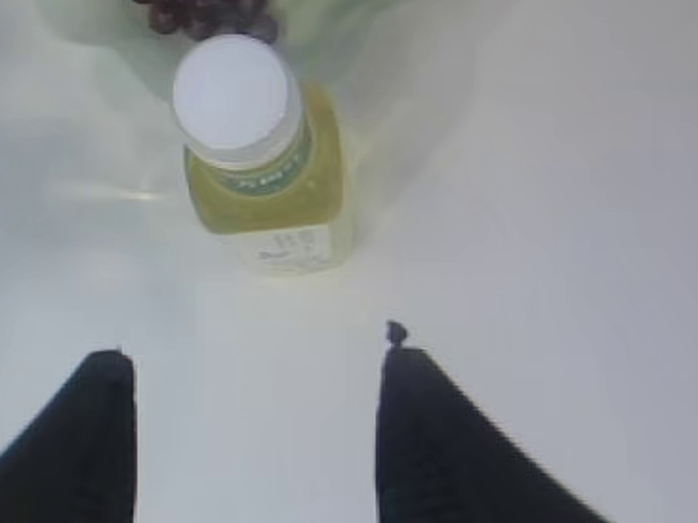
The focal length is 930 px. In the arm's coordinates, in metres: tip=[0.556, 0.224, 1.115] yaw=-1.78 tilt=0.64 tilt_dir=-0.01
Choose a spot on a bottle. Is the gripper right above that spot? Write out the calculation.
Bottle: pixel (254, 157)
Spot straight below the gripper: (349, 417)
Offset right in the image ≈ -0.022 m
Offset up in the image ≈ 0.079 m
Image right, in the arm's axes = (cos(yaw), sin(yaw)) = (cos(-1.78), sin(-1.78)) = (-0.208, -0.978)
Image up, in the arm's axes = (-sin(yaw), cos(yaw)) = (0.978, -0.208)
Move = offset right · image right + offset up · image up = -0.022 · (-0.208, -0.978) + 0.079 · (0.978, -0.208) = (0.082, 0.005) m
Goal = tip + move = (0.556, 0.224) + (0.082, 0.005) = (0.638, 0.229) m
Length of the move = √(0.082² + 0.005²) = 0.082 m
Lined up (within 0.02 m)? 0.082 ≥ 0.02, so no
